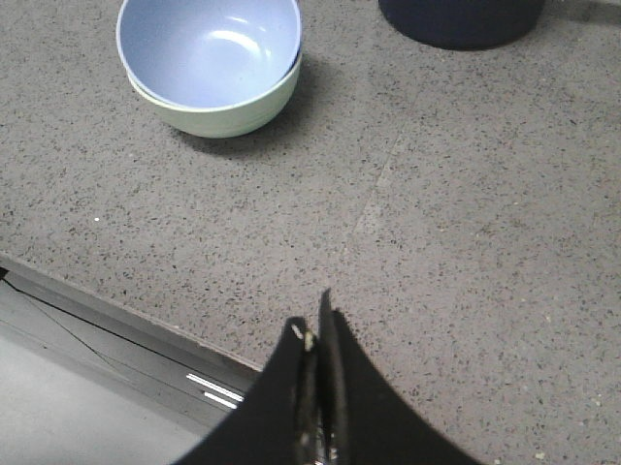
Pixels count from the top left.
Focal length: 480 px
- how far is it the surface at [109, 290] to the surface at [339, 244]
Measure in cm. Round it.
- Around 15 centimeters.
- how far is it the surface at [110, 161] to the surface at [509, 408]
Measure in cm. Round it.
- Around 33 centimeters.
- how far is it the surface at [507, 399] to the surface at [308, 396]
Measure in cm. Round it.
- Around 22 centimeters.
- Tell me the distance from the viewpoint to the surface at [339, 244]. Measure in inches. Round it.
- Around 13 inches.
